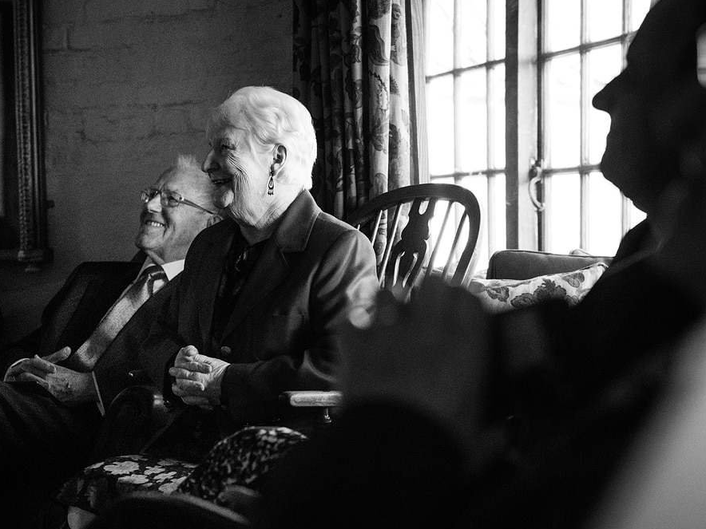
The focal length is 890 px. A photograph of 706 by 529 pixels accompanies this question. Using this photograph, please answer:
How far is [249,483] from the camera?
122cm

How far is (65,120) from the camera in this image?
3813 mm

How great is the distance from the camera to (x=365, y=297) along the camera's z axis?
192 centimetres

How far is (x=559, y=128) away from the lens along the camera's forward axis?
2.96 m

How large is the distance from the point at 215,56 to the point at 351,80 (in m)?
0.94

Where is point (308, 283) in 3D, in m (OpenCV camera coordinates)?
(-0.10, 0.04, 1.92)

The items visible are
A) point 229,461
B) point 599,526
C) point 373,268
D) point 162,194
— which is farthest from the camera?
point 162,194

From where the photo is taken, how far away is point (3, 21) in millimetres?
3758

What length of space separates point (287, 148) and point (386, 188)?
2.81ft

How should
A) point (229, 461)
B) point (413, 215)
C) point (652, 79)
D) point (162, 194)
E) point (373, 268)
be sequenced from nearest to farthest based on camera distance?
point (652, 79) < point (229, 461) < point (373, 268) < point (413, 215) < point (162, 194)

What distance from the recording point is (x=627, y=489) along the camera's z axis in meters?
0.45

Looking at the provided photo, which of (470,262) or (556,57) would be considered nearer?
(470,262)

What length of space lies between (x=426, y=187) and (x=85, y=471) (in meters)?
1.14

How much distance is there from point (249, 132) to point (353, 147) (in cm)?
96

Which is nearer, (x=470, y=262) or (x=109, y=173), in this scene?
(x=470, y=262)

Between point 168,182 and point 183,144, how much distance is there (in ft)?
3.12

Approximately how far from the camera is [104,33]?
12.5ft

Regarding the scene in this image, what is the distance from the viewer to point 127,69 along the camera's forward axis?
12.5 feet

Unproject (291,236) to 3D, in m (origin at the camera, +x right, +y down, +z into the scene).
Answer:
(-0.14, -0.06, 2.01)

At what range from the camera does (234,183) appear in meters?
2.10

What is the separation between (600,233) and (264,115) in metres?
1.22

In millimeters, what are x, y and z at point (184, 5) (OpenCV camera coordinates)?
(-716, -1098, 3780)
